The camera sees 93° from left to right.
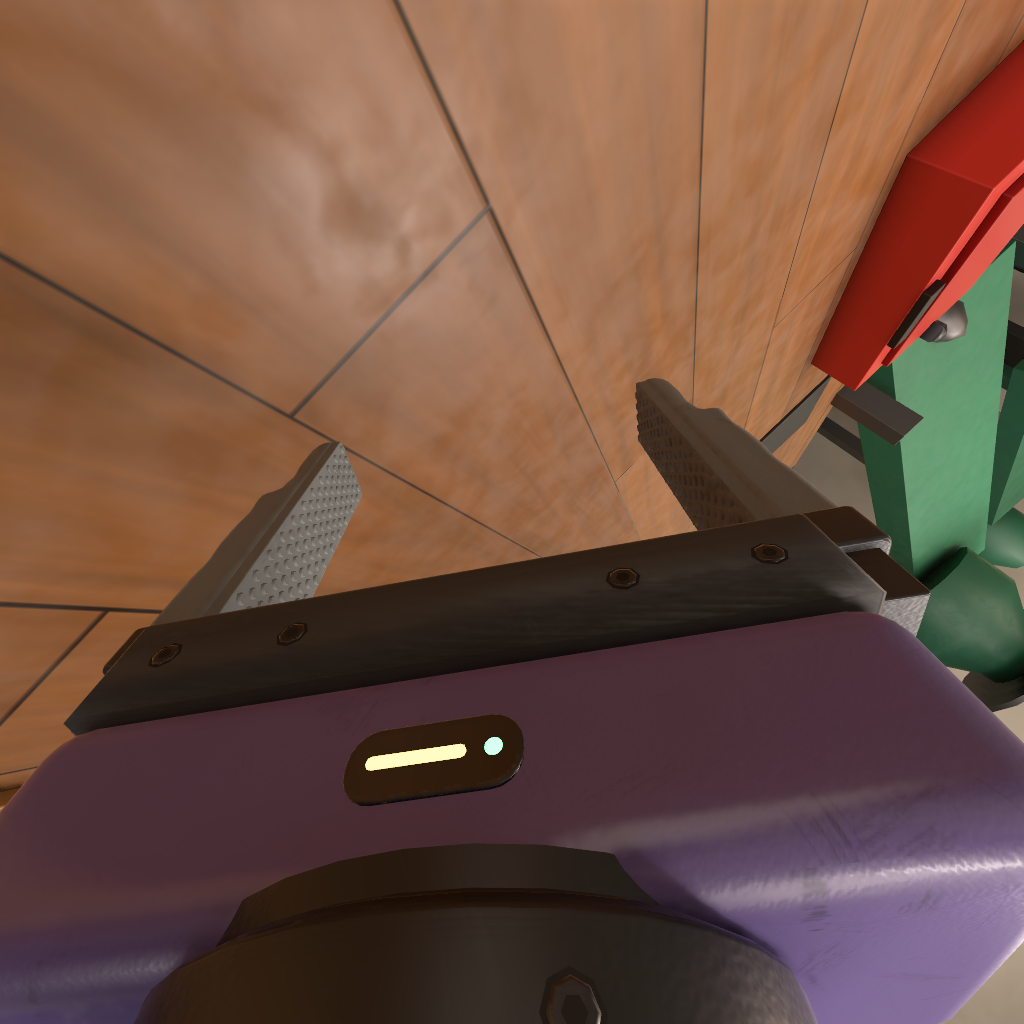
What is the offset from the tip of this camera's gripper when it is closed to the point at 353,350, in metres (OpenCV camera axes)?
(-0.070, -0.052, 0.051)

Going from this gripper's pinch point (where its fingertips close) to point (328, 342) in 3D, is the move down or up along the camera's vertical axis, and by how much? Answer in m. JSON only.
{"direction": "up", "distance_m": 0.052}

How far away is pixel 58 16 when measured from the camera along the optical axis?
0.12 meters

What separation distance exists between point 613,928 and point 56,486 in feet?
0.81

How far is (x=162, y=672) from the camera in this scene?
0.234 ft

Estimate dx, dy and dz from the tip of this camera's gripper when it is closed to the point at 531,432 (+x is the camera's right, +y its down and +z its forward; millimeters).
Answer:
(24, -40, 219)

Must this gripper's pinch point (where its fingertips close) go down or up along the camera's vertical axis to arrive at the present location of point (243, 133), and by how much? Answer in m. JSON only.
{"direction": "up", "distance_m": 0.094}

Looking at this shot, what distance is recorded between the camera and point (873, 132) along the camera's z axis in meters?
0.42

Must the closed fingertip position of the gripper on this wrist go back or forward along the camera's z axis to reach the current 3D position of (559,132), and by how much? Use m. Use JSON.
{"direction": "forward", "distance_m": 0.041}

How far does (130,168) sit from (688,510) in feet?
0.63

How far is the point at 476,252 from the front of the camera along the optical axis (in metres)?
0.24

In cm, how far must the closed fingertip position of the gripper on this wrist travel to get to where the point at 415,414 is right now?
12.8

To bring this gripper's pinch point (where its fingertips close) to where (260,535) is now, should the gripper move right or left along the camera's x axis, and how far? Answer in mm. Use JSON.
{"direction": "left", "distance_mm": 58}

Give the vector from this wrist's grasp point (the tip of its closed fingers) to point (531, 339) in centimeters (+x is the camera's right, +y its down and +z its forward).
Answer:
(2.1, -8.7, 13.4)

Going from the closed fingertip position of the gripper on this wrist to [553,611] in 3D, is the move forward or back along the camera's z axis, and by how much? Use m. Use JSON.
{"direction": "back", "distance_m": 0.117}

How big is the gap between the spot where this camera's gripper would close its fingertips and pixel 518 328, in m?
0.15

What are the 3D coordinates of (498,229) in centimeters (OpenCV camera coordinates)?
(-0.7, -14.2, 24.0)

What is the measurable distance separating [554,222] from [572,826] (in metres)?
0.29

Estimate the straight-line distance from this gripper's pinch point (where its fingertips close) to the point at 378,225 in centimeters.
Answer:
10.6

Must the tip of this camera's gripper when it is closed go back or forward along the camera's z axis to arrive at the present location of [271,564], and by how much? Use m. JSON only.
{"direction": "back", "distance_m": 0.061}
